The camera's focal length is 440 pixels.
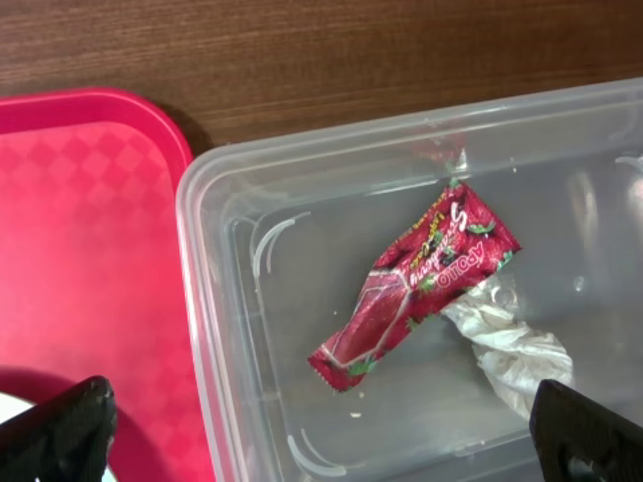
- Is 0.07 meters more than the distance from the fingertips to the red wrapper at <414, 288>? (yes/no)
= no
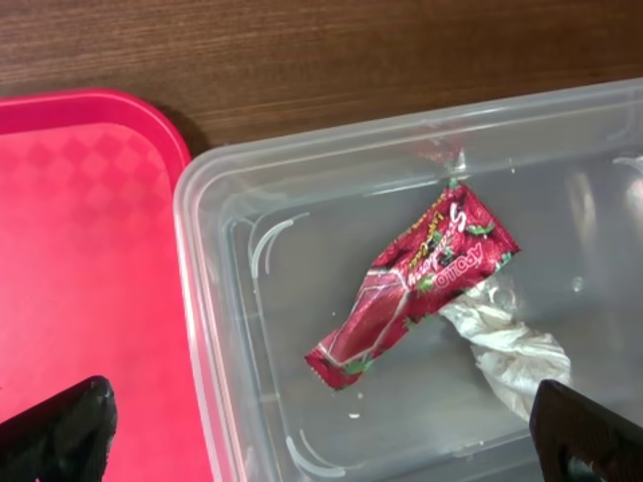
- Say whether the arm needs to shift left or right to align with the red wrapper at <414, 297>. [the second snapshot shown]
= right
